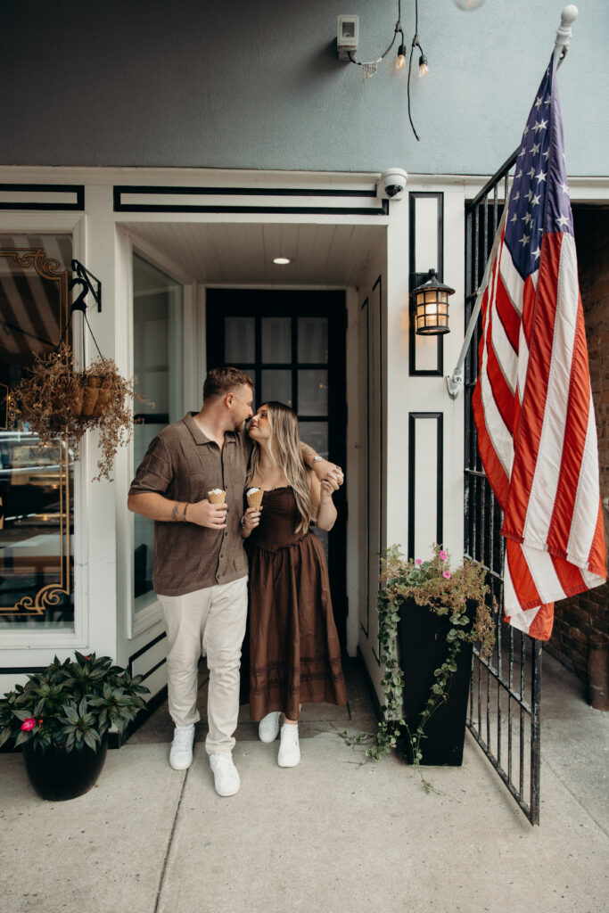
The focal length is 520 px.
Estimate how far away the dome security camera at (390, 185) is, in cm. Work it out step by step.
Edges: (393, 167), (393, 200)
True size ≈ 18.4 cm
Apparent size = 200 - 167 = 33 px
Depth = focal length × true size / apparent size = 520 × 18.4 / 33 = 289.9 cm
